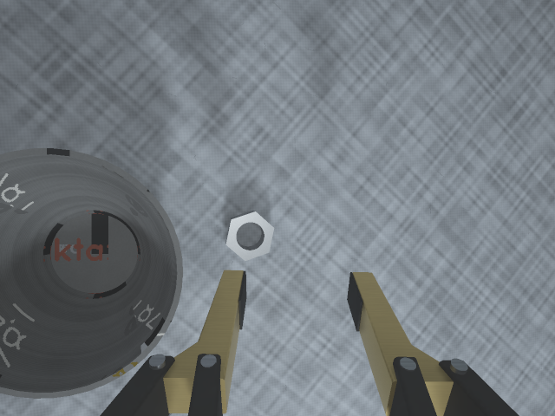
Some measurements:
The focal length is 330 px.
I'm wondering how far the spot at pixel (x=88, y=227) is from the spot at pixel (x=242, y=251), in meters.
About 0.09 m

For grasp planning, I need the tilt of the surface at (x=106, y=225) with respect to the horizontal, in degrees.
About 0°

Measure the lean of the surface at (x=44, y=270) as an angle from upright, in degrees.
About 33°

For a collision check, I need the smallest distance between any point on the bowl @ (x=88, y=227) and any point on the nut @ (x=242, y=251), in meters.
About 0.04 m

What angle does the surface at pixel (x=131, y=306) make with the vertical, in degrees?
About 32°

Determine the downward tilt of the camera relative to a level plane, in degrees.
About 79°

